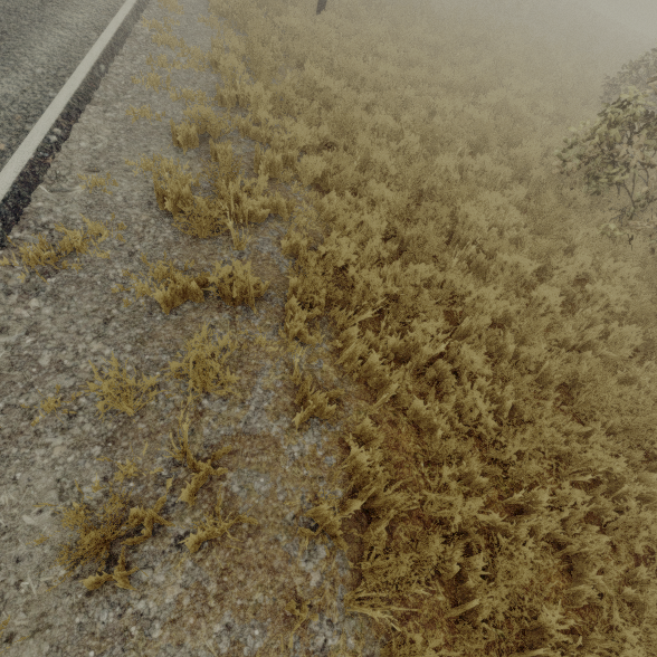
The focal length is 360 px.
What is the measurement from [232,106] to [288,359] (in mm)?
5736

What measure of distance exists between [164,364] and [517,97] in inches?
463

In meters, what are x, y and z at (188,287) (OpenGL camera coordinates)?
(-1.48, 0.43, -3.85)

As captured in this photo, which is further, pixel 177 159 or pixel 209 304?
pixel 177 159

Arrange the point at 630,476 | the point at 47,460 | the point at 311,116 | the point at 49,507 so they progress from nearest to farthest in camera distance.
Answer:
the point at 49,507 < the point at 47,460 < the point at 630,476 < the point at 311,116

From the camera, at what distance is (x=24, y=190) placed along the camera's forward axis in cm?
442

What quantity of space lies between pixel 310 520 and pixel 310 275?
95.9 inches

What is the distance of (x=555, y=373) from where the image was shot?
443cm

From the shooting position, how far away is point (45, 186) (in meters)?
4.61

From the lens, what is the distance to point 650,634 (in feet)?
9.72

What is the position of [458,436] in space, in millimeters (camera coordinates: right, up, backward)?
(1318, -1092, -3547)

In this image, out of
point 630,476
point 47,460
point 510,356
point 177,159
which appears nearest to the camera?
point 47,460

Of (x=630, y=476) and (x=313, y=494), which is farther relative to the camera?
(x=630, y=476)

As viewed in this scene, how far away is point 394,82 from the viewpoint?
30.8 ft

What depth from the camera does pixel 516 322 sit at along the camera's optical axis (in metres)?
4.93

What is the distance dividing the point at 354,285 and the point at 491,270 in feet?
7.35

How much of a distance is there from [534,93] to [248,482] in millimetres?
14610

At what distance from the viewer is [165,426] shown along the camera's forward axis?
3155 mm

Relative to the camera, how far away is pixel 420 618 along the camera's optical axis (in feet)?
9.10

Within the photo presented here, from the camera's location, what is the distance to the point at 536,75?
41.1 feet

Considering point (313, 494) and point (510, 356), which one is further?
point (510, 356)

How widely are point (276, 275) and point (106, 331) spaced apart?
1.93 m

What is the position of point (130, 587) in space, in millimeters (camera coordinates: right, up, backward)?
(-1328, -1739, -2411)
